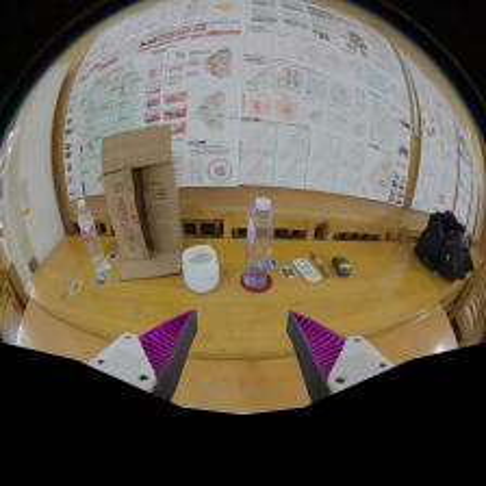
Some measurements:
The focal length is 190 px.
How wide is the white cup at 200,267, for grasping purposes in mm? Roughly is fine. Number only.
83
